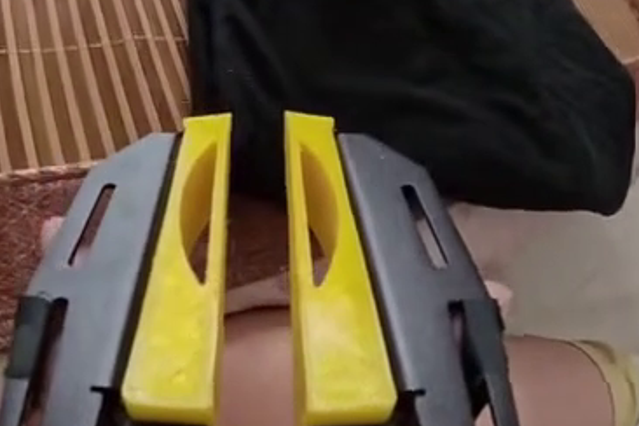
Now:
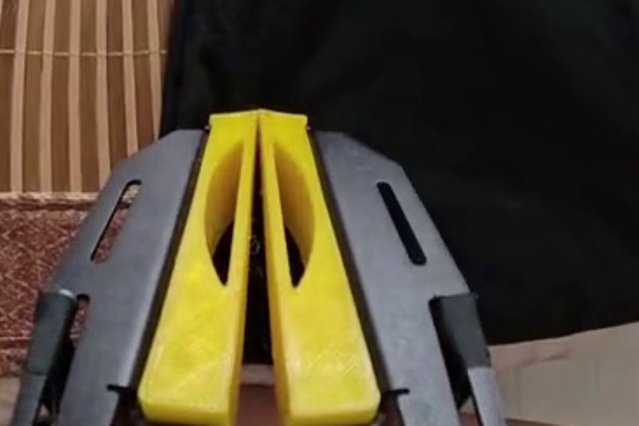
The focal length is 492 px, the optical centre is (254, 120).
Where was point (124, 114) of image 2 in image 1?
[115, 94]
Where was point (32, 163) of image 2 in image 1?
[43, 142]
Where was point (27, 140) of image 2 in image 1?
[34, 124]
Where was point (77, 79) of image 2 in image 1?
[68, 69]
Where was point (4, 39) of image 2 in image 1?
out of view
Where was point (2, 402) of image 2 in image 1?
hidden
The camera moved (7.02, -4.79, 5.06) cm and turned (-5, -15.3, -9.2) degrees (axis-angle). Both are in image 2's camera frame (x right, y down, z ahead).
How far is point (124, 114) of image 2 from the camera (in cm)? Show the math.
Same point in image 1: (115, 94)
Lens distortion: small
Without the rotation = (115, 94) rotated by (5, 15.3, 9.2) degrees = (258, 41)
Disparity in x = 258 − 124 = 134 px
Pixels from centre = 258 − 254 = 4 px
Depth = (focal length × move right − pixels from centre × move ahead) ÷ disparity = (492 × 7.02 − 4 × 5.06) ÷ 134 = (3453.84 − 20.24) ÷ 134 = 3433.6 ÷ 134 = 25.6 cm
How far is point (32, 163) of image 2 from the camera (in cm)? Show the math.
Same point in image 1: (43, 142)
Lens distortion: too large to triangulate
Depth ≈ 24.0 cm
